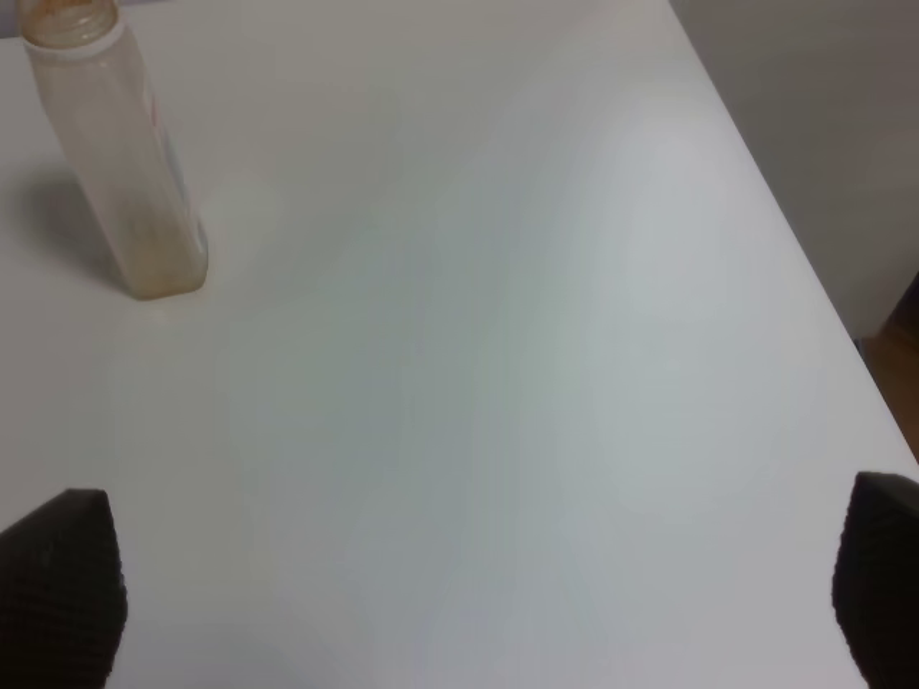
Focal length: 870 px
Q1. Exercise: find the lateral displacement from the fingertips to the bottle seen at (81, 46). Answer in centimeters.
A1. I'd say 14.6 cm left.

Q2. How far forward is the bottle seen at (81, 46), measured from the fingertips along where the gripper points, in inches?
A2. Around 10.9 in forward.

